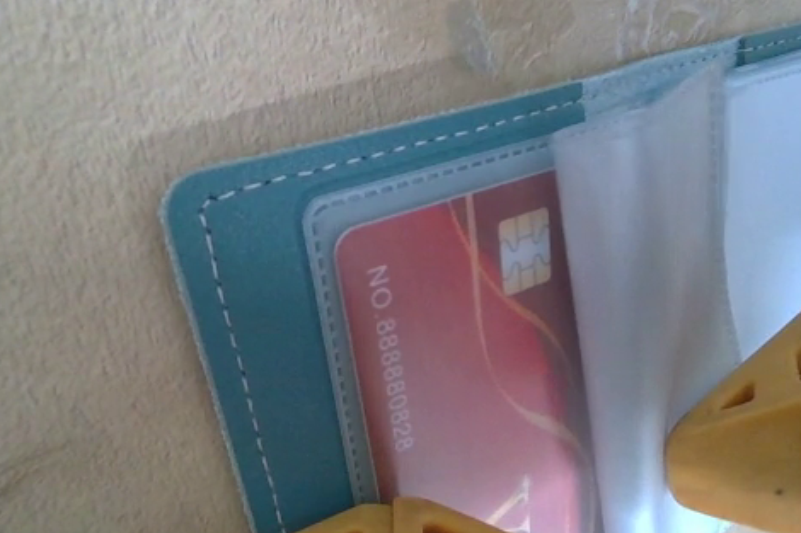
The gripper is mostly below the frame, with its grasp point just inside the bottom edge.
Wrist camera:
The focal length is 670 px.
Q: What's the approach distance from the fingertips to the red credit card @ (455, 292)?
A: 0.5in
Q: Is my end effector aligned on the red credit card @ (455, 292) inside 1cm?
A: No
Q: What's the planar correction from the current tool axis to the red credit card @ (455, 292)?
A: 0.4in to the right, 1.2in up
